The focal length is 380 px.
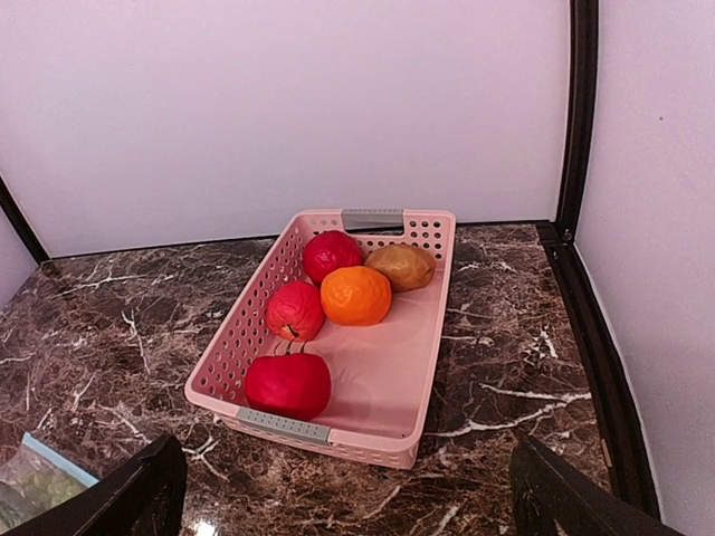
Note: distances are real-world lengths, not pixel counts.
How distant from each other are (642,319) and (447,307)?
0.763 ft

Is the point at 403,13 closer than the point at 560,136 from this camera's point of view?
Yes

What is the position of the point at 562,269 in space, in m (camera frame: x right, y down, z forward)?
(0.301, 0.001, 0.477)

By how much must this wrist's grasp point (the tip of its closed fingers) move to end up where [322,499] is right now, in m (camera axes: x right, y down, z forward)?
(-0.022, 0.151, 0.201)

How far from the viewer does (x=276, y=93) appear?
497 mm

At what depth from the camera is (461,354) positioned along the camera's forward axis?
386 millimetres

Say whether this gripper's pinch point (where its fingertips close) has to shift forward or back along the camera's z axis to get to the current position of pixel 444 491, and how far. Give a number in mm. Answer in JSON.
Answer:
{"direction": "forward", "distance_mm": 187}

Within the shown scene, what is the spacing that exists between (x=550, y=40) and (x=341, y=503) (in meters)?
0.576

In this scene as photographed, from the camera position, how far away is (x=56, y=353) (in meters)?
0.497

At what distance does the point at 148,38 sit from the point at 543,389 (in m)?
0.690

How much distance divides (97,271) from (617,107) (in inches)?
35.70

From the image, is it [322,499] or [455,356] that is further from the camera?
[455,356]

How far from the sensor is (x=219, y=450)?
346 millimetres

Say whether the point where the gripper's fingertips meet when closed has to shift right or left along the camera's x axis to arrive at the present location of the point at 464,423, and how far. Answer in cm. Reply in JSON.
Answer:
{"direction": "right", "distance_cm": 10.9}

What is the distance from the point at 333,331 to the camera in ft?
1.441

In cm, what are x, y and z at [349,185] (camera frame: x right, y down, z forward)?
(0.3, -12.7, 58.0)

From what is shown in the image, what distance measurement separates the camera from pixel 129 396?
413 millimetres

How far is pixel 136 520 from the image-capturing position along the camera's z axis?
0.067 m

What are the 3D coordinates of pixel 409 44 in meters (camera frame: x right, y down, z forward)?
(0.080, -0.288, 0.430)

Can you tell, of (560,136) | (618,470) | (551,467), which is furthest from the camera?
(560,136)

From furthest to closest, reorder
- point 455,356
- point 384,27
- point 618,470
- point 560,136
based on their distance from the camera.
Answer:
point 560,136 > point 384,27 > point 455,356 > point 618,470

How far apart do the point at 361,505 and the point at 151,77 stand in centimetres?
62.8

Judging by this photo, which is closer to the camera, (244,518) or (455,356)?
(244,518)

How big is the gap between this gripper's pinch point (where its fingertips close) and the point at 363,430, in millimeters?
264

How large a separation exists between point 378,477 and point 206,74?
0.555 m

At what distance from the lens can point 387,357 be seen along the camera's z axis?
0.398m

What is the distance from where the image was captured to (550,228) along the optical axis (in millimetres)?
536
